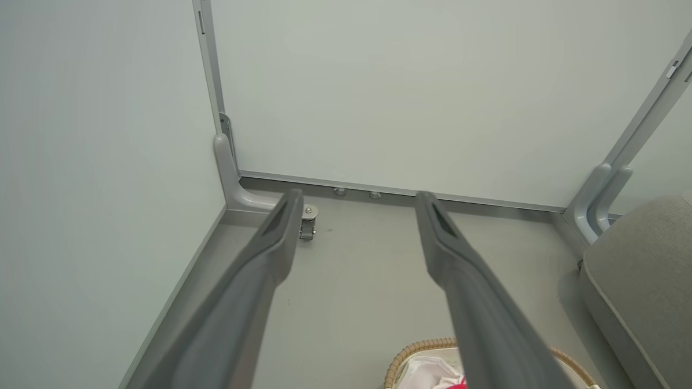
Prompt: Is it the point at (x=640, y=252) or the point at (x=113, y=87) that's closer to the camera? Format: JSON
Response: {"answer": "point at (x=113, y=87)"}

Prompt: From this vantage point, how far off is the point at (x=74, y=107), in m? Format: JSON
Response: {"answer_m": 0.240}

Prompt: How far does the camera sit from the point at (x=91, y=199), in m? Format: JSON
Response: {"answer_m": 0.274}

